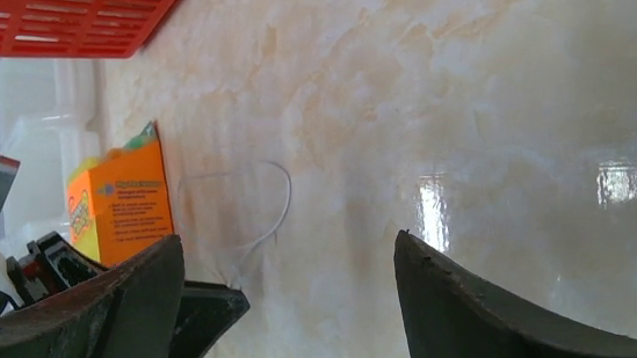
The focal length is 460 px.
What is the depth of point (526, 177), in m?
0.175
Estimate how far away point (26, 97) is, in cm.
61.7
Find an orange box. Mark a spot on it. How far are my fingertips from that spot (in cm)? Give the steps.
Where the fingertips would meet: at (290, 242), depth ≈ 14.9 cm
Orange box: at (117, 199), depth ≈ 37.3 cm
Forward = object depth - fingertip depth = 37.3 - 14.9 = 22.4 cm
Right of the fingertips ≈ -14.7 cm
Down from the fingertips ≈ -0.5 cm
Straight-line distance = √(forward² + right² + down²) = √(22.4² + (-14.7)² + (-0.5)²) = 26.8 cm
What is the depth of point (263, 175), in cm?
30.1
